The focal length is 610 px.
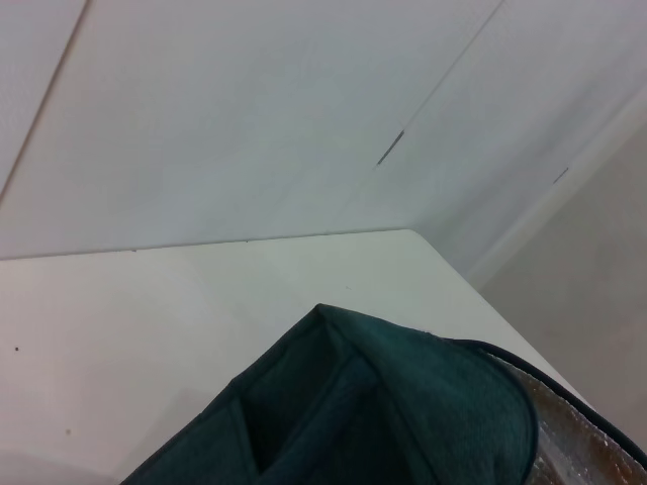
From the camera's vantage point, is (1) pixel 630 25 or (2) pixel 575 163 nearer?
(1) pixel 630 25

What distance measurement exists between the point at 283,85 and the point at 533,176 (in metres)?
0.758

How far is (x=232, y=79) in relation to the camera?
395 mm

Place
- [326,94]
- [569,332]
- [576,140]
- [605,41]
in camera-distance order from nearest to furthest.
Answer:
[326,94] < [605,41] < [576,140] < [569,332]

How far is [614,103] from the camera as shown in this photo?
3.422ft

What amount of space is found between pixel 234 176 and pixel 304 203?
12.9 cm

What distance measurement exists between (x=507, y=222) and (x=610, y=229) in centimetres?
37.8

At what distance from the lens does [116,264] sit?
17.78 inches

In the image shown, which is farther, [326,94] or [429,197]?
[429,197]

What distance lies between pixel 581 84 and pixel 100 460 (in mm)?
779

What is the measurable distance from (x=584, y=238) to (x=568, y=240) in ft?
0.118

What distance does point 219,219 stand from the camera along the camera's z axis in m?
0.520

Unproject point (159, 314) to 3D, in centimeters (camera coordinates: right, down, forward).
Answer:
(-11.2, 5.0, 44.0)

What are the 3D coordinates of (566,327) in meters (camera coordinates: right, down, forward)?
(0.612, 0.204, 1.525)

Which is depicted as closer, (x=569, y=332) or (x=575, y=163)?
(x=575, y=163)

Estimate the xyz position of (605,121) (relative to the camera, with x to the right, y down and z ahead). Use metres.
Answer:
(0.508, -0.218, 1.098)

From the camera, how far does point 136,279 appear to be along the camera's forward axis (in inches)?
17.82

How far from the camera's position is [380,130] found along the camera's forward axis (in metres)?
0.579

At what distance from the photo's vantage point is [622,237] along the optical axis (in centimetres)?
143.8

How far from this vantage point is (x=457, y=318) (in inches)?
29.53

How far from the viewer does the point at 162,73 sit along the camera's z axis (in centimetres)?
35.4

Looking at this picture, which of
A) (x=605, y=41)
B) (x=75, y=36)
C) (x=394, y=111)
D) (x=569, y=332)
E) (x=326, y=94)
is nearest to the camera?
(x=75, y=36)

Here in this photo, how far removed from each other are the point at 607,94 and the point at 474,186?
10.82 inches
